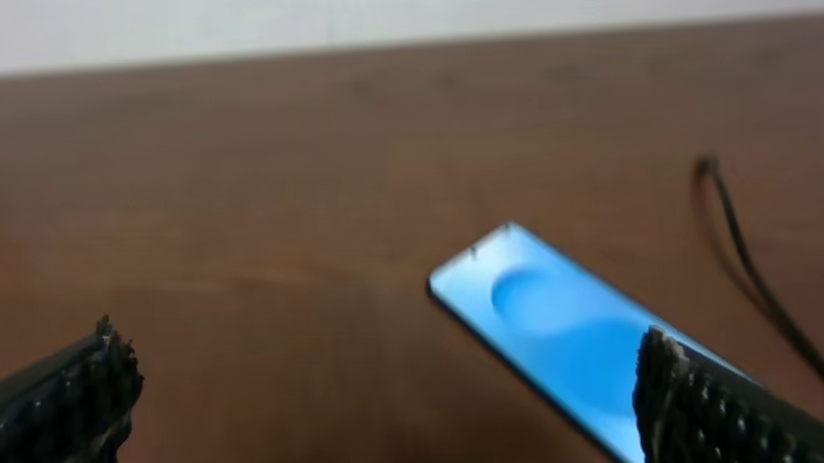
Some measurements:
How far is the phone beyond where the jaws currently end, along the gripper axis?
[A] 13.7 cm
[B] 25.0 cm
A
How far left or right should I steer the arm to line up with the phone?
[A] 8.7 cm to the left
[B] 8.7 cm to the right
B
